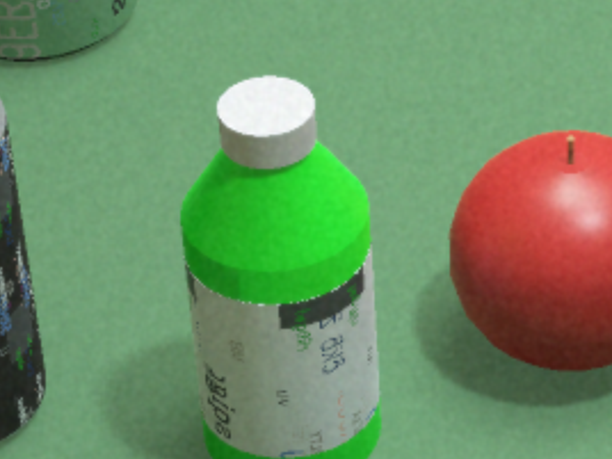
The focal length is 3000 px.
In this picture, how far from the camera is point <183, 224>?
37.4 inches

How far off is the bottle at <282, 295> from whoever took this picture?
37.0 inches

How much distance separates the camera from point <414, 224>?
43.1 inches

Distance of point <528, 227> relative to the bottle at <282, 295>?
3.7 inches

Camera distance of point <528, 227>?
38.7 inches

